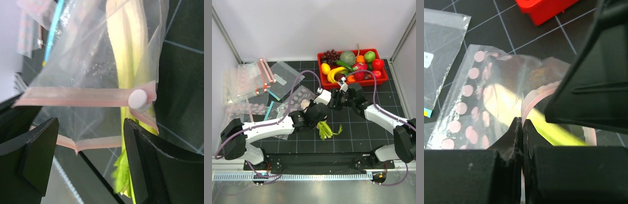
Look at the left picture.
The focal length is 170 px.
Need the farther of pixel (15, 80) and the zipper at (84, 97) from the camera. pixel (15, 80)
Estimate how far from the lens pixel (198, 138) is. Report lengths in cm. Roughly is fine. 21 centimeters
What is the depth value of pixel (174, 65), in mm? 223 millimeters
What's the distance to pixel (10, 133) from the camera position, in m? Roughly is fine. 0.14 meters
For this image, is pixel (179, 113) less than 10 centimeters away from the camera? no
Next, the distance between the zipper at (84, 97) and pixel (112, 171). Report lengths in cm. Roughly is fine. 25 centimeters
